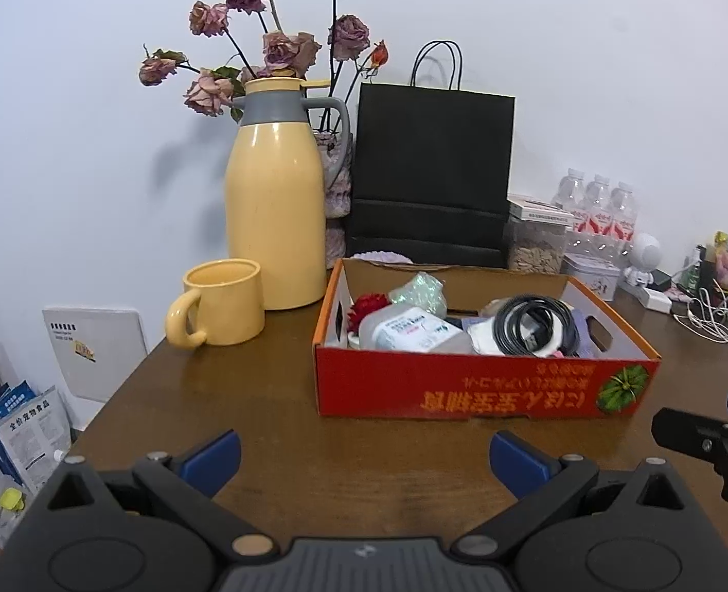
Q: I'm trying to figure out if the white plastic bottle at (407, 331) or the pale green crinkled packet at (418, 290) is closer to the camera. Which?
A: The white plastic bottle
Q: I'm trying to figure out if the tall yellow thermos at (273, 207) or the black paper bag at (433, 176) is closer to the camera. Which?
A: The tall yellow thermos
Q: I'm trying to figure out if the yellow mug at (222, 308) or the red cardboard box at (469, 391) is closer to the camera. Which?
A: The red cardboard box
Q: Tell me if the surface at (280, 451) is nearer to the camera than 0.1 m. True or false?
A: False
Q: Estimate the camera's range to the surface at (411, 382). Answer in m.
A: 0.292 m
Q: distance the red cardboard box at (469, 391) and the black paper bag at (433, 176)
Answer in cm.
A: 40.1 cm
